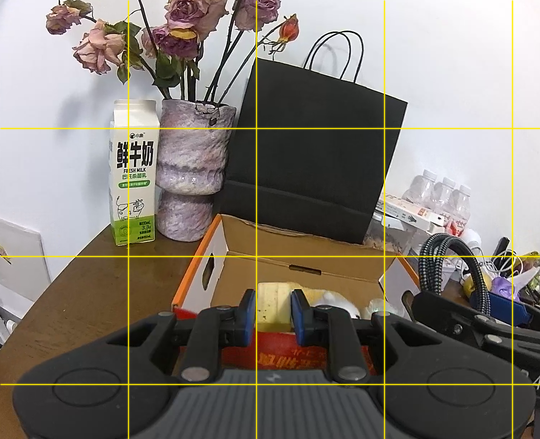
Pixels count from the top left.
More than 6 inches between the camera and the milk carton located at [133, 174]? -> Yep.
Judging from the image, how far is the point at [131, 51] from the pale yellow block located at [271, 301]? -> 14.6 inches.
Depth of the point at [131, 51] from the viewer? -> 11.1 inches.
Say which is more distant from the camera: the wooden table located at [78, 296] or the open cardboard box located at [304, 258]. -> The open cardboard box.
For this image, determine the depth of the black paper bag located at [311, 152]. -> 15.8 inches.
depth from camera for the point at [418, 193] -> 20.3 inches.
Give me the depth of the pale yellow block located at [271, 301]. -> 5.6 inches.
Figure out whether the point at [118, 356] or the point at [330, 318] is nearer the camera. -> The point at [118, 356].
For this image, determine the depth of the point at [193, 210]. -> 17.4 inches.
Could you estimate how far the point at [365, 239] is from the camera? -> 18.7 inches.
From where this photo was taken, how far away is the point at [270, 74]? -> 14.2 inches.
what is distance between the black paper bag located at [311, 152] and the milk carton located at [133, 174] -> 10.8 inches.
